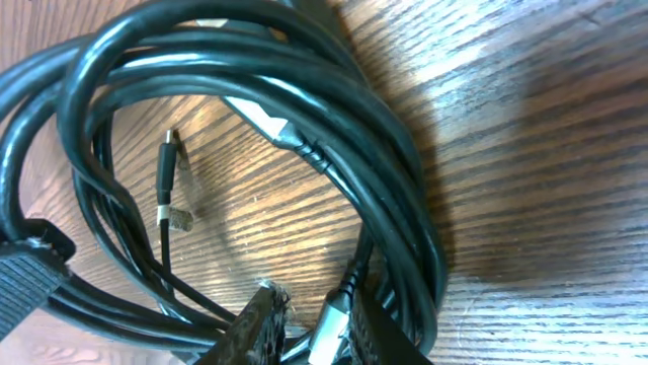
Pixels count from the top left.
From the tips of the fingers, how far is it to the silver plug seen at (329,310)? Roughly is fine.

It's 1 cm.

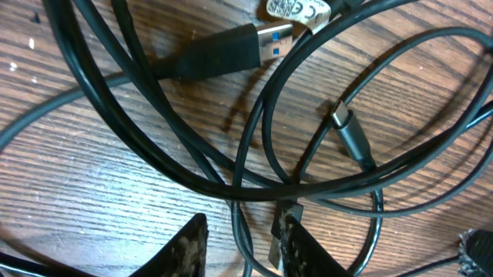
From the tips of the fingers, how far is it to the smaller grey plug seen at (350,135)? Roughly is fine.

It's 6 cm.

